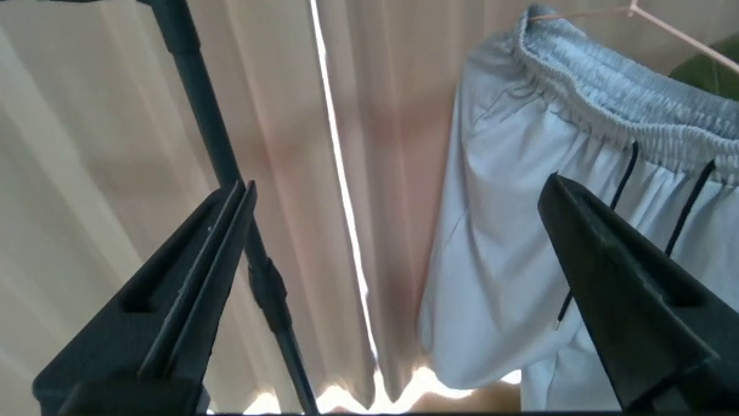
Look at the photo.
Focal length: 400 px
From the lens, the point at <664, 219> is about 33.6 centimetres away.
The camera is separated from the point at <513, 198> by 44.2 centimetres.
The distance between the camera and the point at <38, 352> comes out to 81.2 centimetres.
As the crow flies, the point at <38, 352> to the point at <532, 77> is 104.2 centimetres.
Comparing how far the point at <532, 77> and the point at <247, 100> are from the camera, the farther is the point at <247, 100>.
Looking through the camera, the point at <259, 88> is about 50.1 centimetres away.
